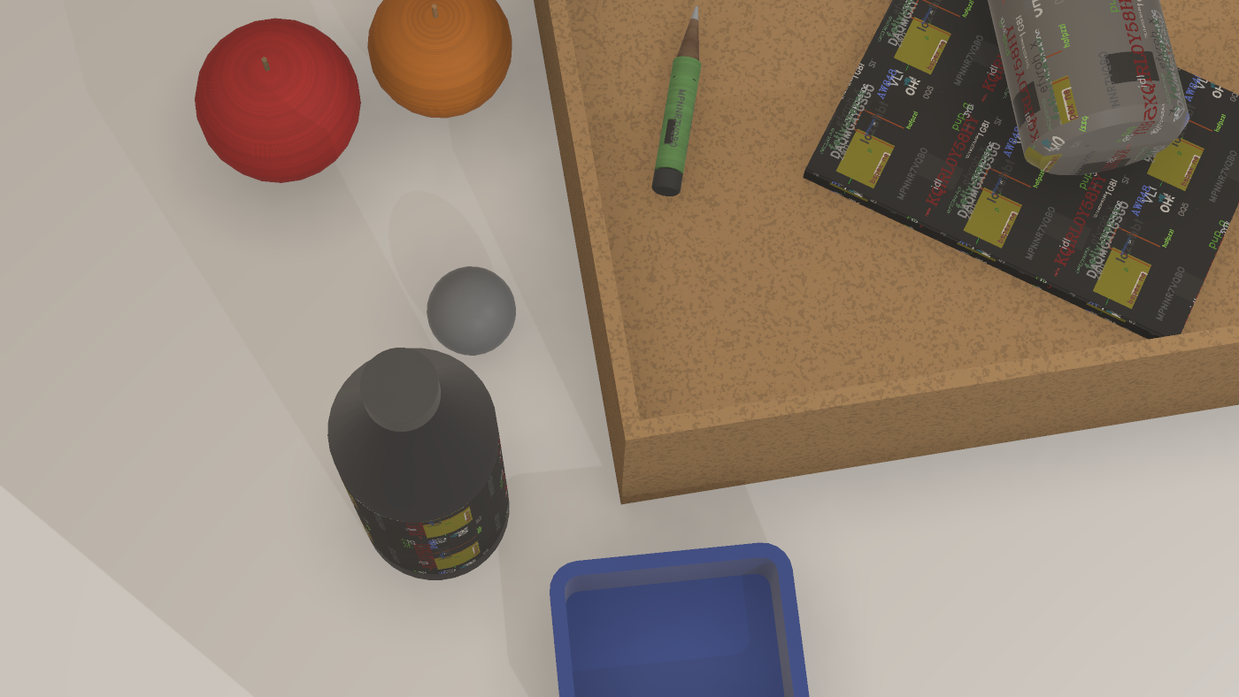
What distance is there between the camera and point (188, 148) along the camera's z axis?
3.440 feet

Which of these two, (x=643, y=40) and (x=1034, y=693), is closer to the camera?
(x=1034, y=693)

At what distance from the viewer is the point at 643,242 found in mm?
1034

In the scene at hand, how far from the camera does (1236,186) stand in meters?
1.037

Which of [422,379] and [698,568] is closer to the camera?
[422,379]

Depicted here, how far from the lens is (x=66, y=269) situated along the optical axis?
1.028 meters

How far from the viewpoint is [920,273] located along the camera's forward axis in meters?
1.031

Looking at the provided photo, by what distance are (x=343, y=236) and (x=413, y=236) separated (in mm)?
35

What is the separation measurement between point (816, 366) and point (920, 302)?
6.2 cm

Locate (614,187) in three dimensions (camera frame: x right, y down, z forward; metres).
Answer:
(-0.002, -0.080, 1.042)

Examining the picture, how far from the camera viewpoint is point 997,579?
98.9cm

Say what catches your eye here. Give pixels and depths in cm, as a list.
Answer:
- ball (471,310): 98.1 cm
- bottle (421,461): 82.6 cm

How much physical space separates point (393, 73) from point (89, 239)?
17.4 cm

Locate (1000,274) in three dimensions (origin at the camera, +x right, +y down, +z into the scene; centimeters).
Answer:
(18.8, -3.7, 103.2)

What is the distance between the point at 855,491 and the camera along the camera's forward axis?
100.1 centimetres

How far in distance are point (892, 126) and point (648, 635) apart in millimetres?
283

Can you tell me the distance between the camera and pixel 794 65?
106.4 centimetres

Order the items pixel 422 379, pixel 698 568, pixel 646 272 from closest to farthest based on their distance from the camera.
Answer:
pixel 422 379 → pixel 698 568 → pixel 646 272
